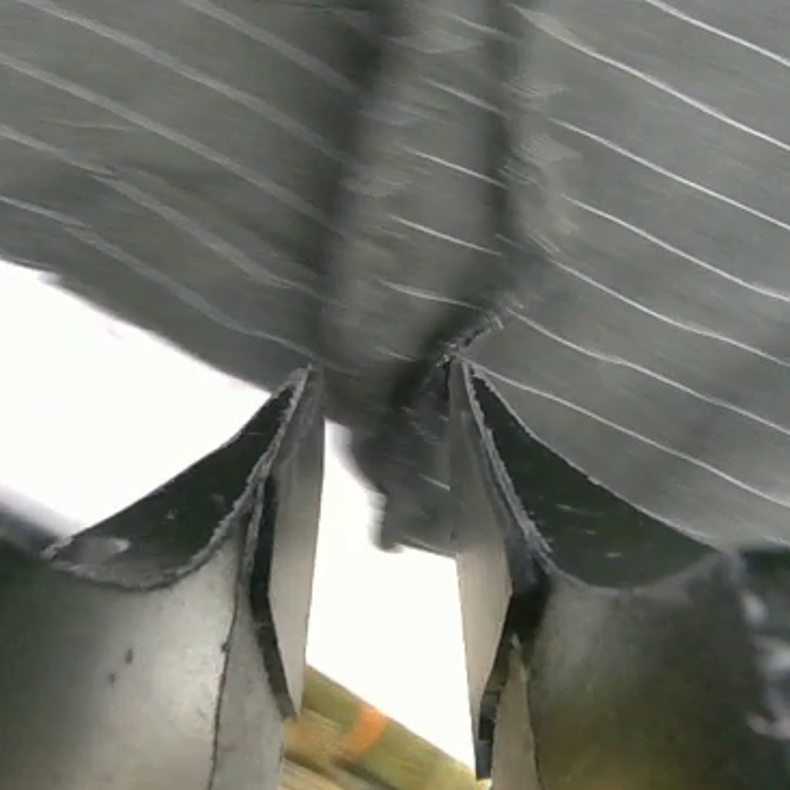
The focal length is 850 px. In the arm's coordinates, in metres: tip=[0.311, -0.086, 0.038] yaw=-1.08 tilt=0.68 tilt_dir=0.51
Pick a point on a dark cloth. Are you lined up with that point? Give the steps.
Dark cloth: pixel (636, 85)
Where the gripper would land if it went straight down: (386, 349)
Gap right in the image ≈ 0.048 m
Gap up in the image ≈ 0.052 m
Image right, in the arm's axes = (cos(yaw), sin(yaw)) = (cos(-1.08), sin(-1.08)) = (0.471, -0.882)
Image up, in the arm's axes = (-sin(yaw), cos(yaw)) = (0.882, 0.471)
Move = gap right × image right + gap up × image up = 0.048 × (0.471, -0.882) + 0.052 × (0.882, 0.471) = (0.068, -0.018) m
Goal = tip + move = (0.311, -0.086) + (0.068, -0.018) = (0.379, -0.104) m
Length of the move = √(0.068² + (-0.018)²) = 0.070 m
Lined up (within 0.02 m)? 0.070 ≥ 0.02, so no
